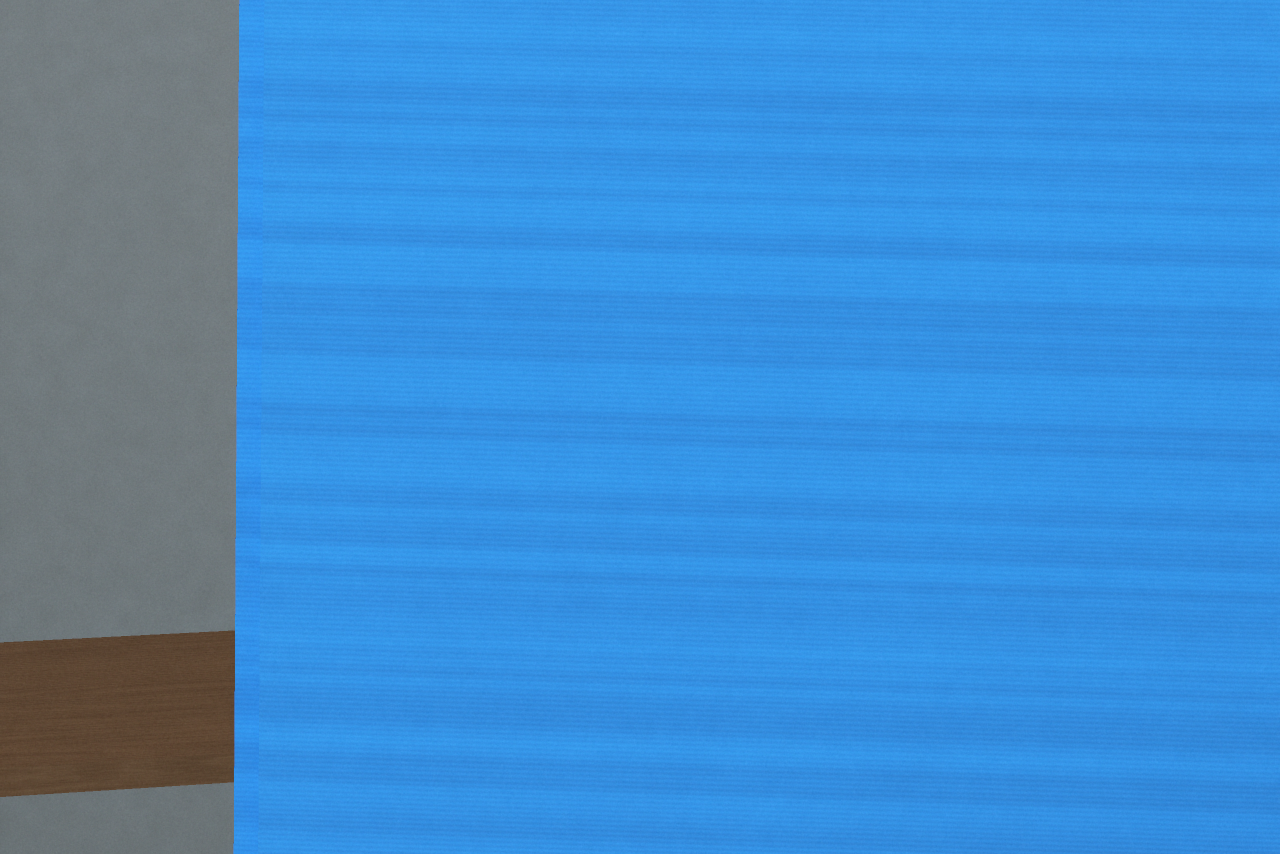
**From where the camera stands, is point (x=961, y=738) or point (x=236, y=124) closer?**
Point (x=961, y=738)

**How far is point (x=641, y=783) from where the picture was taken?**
0.57 m

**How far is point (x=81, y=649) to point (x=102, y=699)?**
0.13 m

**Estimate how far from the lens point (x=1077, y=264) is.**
0.55 m

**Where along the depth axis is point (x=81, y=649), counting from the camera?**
2.39 m

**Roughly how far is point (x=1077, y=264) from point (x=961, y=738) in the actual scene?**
0.06 m

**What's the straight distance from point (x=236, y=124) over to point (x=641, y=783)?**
3.72 m

